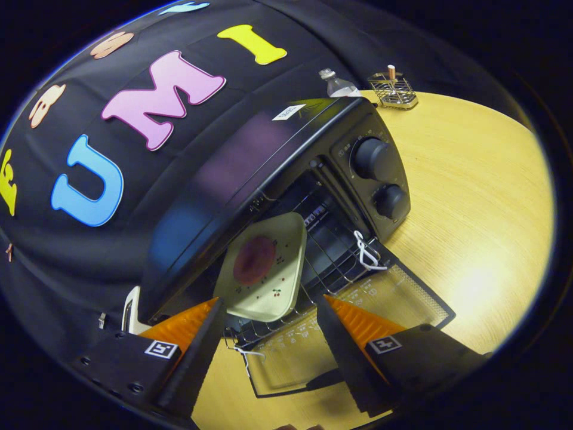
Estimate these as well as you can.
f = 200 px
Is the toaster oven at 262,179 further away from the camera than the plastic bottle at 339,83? no
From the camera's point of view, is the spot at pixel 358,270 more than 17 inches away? no
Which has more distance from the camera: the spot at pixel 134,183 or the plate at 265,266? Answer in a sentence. Between the plate at 265,266 and the spot at pixel 134,183, the more distant from the lens is the spot at pixel 134,183.
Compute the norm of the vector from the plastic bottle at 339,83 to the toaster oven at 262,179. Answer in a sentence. From the plastic bottle at 339,83 to the toaster oven at 262,179 it is 32 centimetres.
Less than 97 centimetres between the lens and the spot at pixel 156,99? yes
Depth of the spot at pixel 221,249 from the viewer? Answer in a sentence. From where the picture was taken, the spot at pixel 221,249 is about 13 centimetres away.
